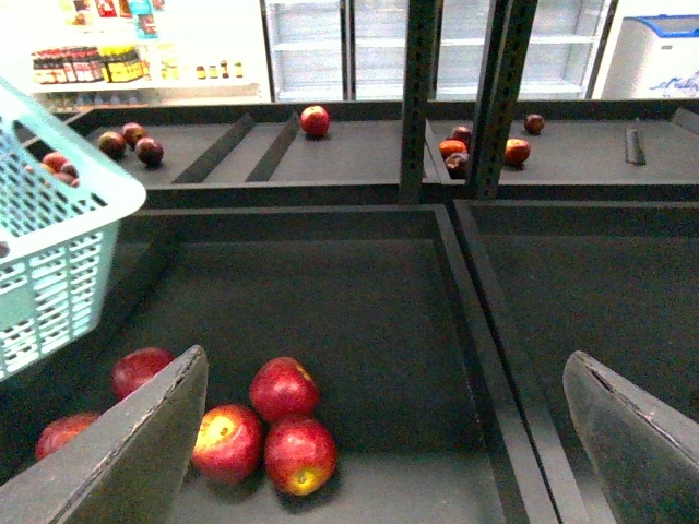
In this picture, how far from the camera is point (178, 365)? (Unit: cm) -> About 8.9 cm from the camera.
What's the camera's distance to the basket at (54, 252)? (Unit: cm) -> Around 39.0 cm.
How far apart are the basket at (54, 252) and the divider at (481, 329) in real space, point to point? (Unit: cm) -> It comes to 51.5 cm.
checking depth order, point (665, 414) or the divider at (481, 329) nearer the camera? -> Point (665, 414), I think.
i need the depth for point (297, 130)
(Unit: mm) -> Its depth is about 1486 mm.
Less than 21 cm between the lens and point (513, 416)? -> no
